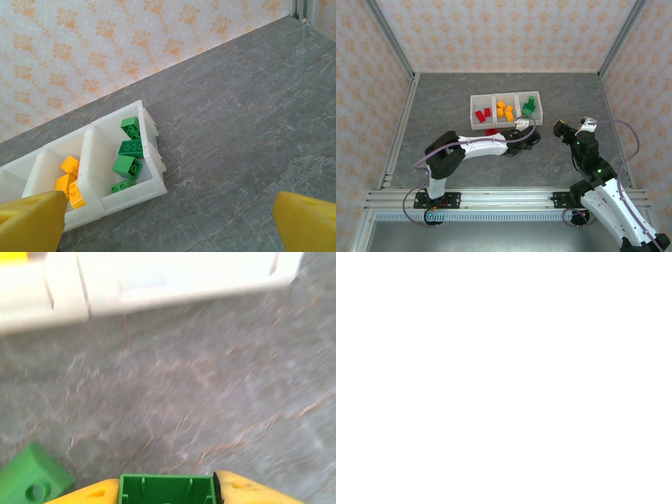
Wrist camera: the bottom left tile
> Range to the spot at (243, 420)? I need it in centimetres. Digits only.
16.4
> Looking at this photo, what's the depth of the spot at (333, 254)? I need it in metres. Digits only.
0.209
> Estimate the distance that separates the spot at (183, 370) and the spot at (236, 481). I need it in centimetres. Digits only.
9.2
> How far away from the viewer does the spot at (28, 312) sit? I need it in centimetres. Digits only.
12.6
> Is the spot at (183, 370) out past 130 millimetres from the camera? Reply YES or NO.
YES
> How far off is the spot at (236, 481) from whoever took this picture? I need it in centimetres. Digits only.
8.2
